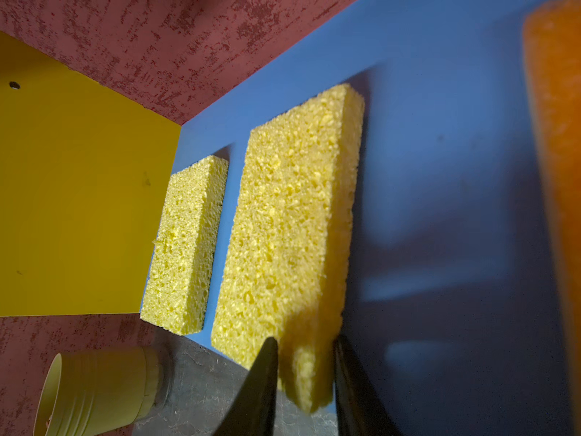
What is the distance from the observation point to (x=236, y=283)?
12.8cm

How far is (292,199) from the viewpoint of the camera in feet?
0.37

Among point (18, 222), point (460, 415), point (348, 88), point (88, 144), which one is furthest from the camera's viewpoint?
point (88, 144)

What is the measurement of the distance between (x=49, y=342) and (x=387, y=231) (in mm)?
662

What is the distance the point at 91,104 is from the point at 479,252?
31.8 centimetres

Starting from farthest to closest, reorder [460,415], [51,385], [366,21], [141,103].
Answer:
[141,103]
[51,385]
[366,21]
[460,415]

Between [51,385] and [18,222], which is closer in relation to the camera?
[18,222]

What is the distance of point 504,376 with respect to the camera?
6.7 cm

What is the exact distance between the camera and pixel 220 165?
0.19 meters

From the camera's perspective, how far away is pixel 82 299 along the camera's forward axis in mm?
229

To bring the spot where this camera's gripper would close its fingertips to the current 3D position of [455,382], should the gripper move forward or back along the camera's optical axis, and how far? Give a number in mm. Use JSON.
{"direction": "back", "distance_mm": 22}

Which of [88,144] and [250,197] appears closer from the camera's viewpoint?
[250,197]

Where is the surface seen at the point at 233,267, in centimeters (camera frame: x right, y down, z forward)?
(-3.0, 2.5, 13.4)

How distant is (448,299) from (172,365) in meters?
0.52

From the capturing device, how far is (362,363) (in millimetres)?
94

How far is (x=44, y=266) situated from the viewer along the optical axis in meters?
0.21

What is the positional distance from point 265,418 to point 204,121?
0.25 metres

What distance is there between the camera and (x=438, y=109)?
0.09 m

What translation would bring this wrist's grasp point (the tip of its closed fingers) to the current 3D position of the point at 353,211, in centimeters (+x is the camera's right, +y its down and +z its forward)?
(2.5, -5.1, 1.6)

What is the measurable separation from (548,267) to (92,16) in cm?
51.2

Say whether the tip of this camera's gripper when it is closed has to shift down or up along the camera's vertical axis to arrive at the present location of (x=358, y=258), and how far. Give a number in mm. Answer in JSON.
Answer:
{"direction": "up", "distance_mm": 32}

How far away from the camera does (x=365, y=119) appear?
4.63 inches

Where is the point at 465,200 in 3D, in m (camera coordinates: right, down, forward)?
(0.061, -0.006, 0.082)

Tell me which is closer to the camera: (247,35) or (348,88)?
(348,88)

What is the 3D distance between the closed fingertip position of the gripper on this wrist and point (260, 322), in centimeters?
2.2

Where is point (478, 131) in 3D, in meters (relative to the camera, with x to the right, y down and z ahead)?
(0.067, -0.029, 0.083)

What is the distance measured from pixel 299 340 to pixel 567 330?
0.248 ft
